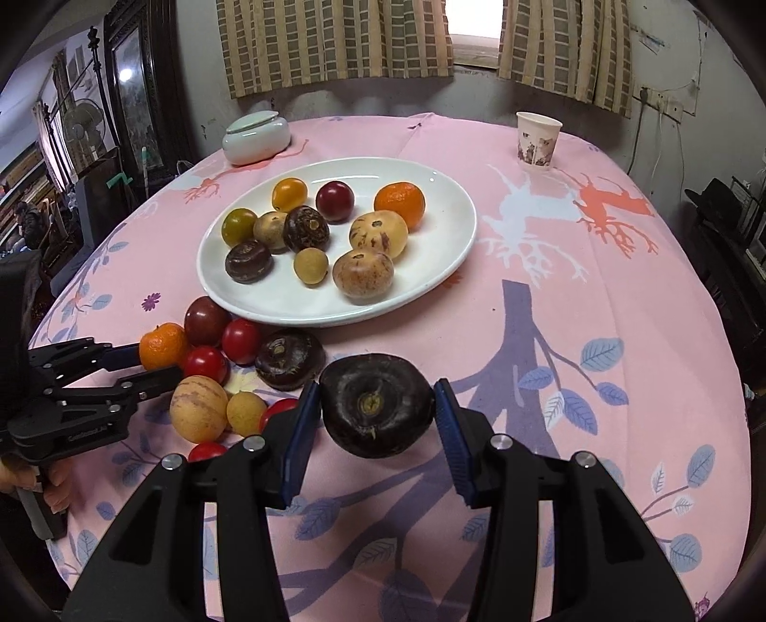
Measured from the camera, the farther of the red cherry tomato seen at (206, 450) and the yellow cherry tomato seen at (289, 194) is the yellow cherry tomato.
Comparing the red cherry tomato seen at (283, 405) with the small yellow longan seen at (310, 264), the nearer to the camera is the red cherry tomato.
